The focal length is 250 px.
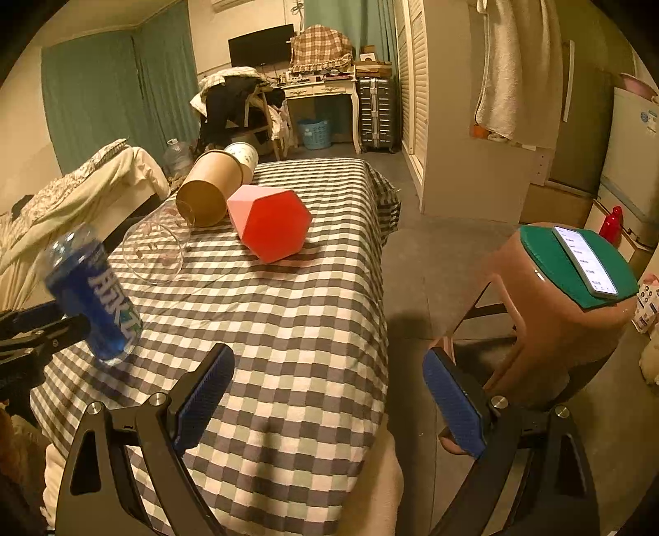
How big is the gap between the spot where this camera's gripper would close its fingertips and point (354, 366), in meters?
0.039

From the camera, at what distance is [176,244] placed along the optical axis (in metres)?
0.292

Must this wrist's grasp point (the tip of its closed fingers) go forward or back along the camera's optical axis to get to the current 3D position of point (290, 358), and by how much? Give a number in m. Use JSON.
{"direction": "forward", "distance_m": 0.030}

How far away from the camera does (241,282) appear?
22.1cm

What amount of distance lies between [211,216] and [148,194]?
150.6 cm

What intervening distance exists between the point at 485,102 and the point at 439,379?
4.081 feet

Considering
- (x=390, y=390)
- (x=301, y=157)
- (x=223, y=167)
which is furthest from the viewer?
(x=301, y=157)

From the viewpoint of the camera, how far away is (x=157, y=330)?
0.187m

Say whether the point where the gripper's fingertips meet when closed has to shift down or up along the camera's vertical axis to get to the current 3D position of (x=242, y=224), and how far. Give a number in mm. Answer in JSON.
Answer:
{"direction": "up", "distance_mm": 81}

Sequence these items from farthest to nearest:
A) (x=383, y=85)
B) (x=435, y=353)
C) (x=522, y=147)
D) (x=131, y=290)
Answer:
(x=383, y=85)
(x=522, y=147)
(x=131, y=290)
(x=435, y=353)

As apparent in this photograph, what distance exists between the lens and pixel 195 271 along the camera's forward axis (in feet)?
0.801

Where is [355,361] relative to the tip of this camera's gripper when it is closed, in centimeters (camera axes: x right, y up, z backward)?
(1.6, -1.9, -3.1)

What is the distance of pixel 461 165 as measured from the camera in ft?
3.377

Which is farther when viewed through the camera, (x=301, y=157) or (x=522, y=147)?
(x=301, y=157)

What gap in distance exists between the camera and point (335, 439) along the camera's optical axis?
12.0 centimetres

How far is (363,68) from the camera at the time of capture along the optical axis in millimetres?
1628

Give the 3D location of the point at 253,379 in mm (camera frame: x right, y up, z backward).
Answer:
(-49, -66, -150)

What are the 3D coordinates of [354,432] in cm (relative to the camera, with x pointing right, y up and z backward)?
(1.5, -9.2, -12.9)

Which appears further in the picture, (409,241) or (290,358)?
(409,241)

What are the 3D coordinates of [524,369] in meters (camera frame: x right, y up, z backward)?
(0.295, -0.139, -0.280)

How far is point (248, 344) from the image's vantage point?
17.0 centimetres

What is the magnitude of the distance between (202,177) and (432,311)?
78.7 cm

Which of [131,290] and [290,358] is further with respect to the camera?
[131,290]

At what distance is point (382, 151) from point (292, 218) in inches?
89.48

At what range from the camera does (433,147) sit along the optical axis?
100.8cm

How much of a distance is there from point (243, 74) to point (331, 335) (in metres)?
1.890

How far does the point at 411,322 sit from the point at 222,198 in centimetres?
69.6
